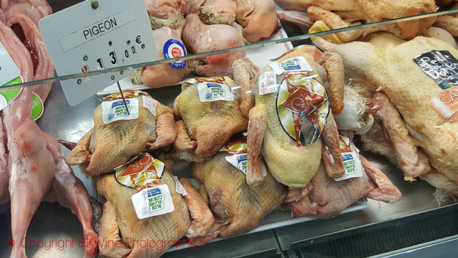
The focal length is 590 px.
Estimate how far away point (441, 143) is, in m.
0.889
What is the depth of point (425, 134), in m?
0.914
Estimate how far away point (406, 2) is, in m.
0.982
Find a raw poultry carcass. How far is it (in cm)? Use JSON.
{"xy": [296, 116], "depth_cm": 80.3}
